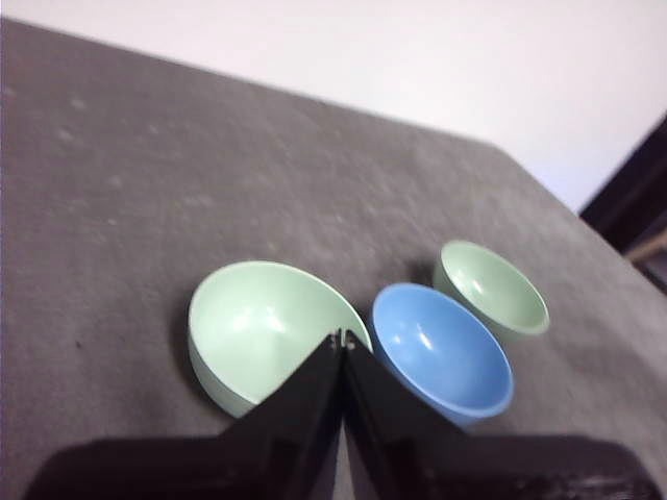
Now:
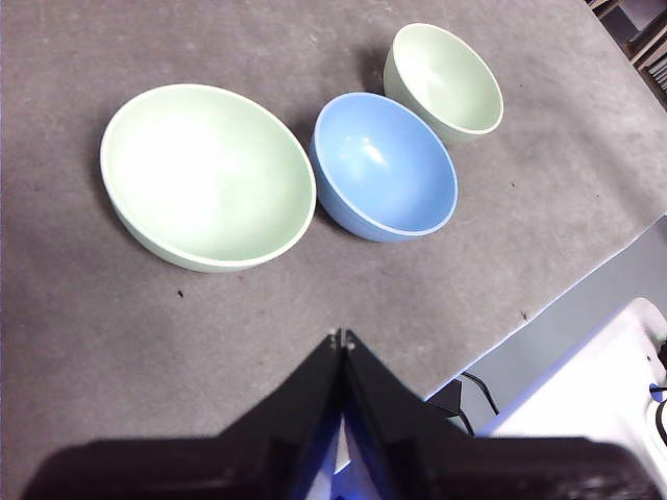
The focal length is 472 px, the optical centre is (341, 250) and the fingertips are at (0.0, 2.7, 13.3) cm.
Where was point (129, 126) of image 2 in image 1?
[217, 289]
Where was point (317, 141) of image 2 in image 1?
[374, 318]
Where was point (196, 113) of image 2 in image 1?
[270, 286]
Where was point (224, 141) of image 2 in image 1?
[290, 312]
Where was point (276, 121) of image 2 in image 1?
[338, 295]
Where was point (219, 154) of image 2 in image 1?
[283, 323]
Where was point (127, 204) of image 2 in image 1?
[204, 350]
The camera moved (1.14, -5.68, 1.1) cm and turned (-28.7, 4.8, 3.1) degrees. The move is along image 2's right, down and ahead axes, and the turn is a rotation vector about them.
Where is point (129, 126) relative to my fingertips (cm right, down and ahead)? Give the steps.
Same point in image 1: (217, 289)
Lens distortion: small
Without the rotation = (217, 289) rotated by (28.7, -4.8, -3.1) degrees = (155, 47)
Shift in y = 47 - 126 = -79 px
Pixels from centre = 47 - 250 = -203 px
Depth = (focal length * move down - pixels from centre * move ahead) / shift = (472 * (-5.68) - (-203) * 1.1) / (-79) = (-2680.96 - (-223.3)) / (-79) = -2457.66 / (-79) = 31.1 cm
Right of the camera ~ -13.8 cm
Down from the camera ~ -8.1 cm
From the fingertips = (right, down, depth) - fingertips = (-13.8, -8.1, 31.1) - (0.0, 2.7, 13.3) = (-13.8, -10.8, 17.8) cm
Between the fingers? no
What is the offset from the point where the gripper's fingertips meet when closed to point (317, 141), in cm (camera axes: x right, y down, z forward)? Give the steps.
Same point in image 1: (374, 318)
Lens distortion: small
Without the rotation = (374, 318) rotated by (28.7, -4.8, -3.1) degrees = (331, 73)
Shift in y = 73 - 141 = -68 px
Pixels from centre = 73 - 250 = -177 px
Depth = (focal length * move down - pixels from centre * move ahead) / shift = (472 * (-5.68) - (-177) * 1.1) / (-68) = (-2680.96 - (-194.7)) / (-68) = -2486.26 / (-68) = 36.6 cm
Right of the camera = (x - centre x) * depth / focal length = (317 - 341) * 36.6 / 472 = -1.9 cm
Down from the camera = (y - centre y) * depth / focal length = (141 - 250) * 36.6 / 472 = -8.5 cm
From the fingertips = (right, down, depth) - fingertips = (-1.9, -8.5, 36.6) - (0.0, 2.7, 13.3) = (-1.9, -11.2, 23.3) cm
Between the fingers? no
